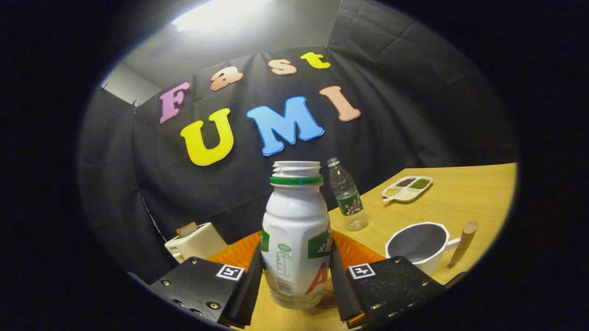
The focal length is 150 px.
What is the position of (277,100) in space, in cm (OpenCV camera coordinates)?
(-12.0, -45.8, 75.8)

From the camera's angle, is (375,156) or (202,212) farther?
(375,156)

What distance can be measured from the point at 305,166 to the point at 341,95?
92.1cm

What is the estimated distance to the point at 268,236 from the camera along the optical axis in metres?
0.096

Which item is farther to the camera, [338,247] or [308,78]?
[308,78]

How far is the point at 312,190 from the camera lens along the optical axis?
0.325 feet

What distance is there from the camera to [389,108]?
74.2cm

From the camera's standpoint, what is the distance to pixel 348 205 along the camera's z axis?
0.283 meters

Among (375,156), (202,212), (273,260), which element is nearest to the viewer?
(273,260)

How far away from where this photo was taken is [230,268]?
0.208 feet

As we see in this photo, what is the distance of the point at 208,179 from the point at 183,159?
21.0 centimetres

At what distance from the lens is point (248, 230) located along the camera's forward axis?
0.671 meters

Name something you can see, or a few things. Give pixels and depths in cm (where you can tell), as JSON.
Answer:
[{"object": "white juice bottle", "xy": [297, 239], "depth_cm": 8.8}, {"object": "clear plastic water bottle", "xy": [348, 197]}, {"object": "small round brownish coaster", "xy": [327, 298]}, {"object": "wooden table", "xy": [460, 207]}, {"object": "cream toaster", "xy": [195, 241], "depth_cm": 29.7}, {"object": "cup", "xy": [416, 243]}]

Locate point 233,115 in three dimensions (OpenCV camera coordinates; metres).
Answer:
(-0.354, -0.353, 0.721)

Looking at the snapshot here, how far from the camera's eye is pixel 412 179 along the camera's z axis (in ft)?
1.356

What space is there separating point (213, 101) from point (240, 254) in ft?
3.164

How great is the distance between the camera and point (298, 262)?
0.284 ft

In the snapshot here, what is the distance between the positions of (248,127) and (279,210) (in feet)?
2.410
